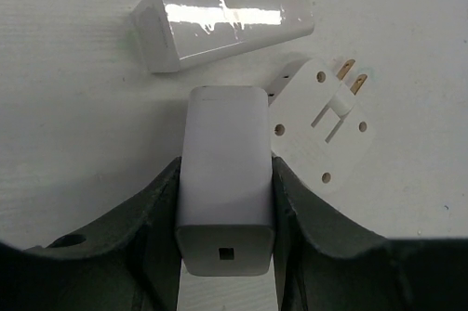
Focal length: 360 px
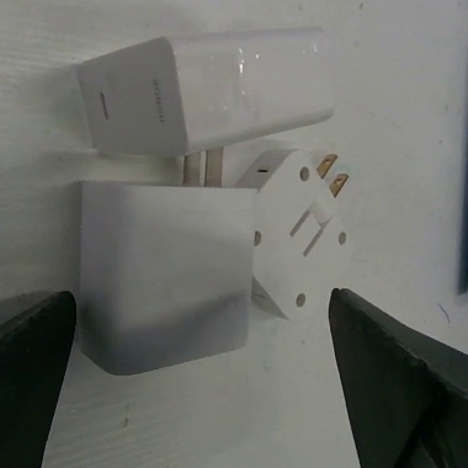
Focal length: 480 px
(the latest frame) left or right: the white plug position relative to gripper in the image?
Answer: Left.
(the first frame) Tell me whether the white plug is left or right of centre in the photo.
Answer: Right.
